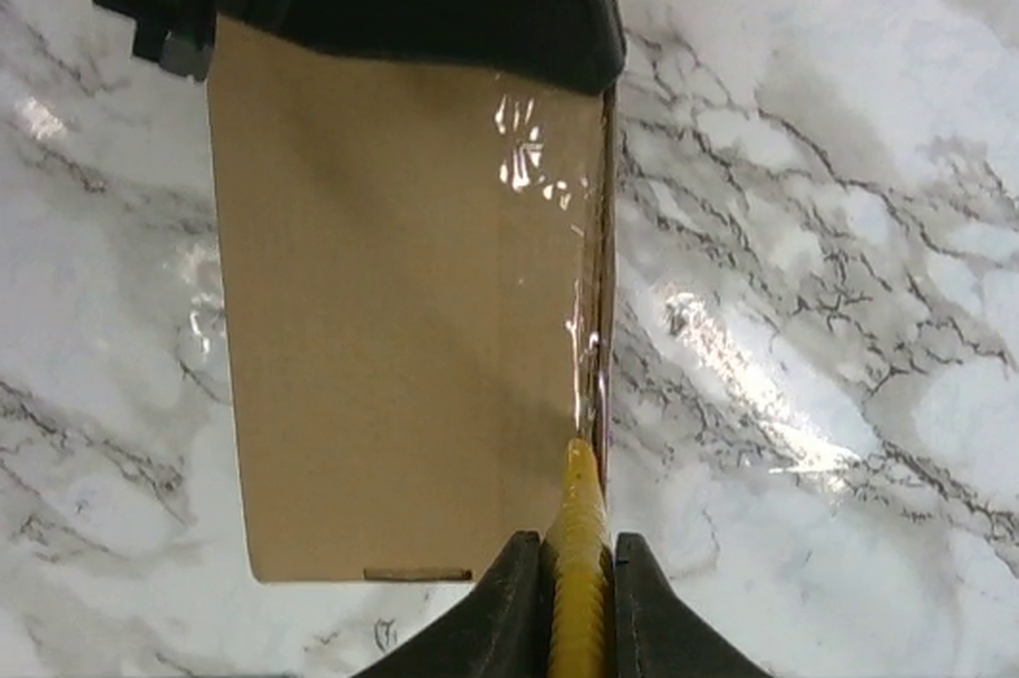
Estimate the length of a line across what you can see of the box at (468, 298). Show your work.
Real span ≈ 9.9 cm
Opposite edges: (226, 300), (611, 297)
Apparent span = √((611 − 226)² + (300 − 297)²) = 385 px
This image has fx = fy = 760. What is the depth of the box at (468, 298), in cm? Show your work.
Depth = focal length × real span / apparent span = 760 × 9.9 / 385 = 19.5 cm
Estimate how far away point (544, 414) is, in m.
0.205
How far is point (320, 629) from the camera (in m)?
0.269
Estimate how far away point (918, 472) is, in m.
0.274
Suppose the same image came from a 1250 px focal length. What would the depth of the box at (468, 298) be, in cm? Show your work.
Depth = focal length × real span / apparent span = 1250 × 9.9 / 385 = 32.1 cm
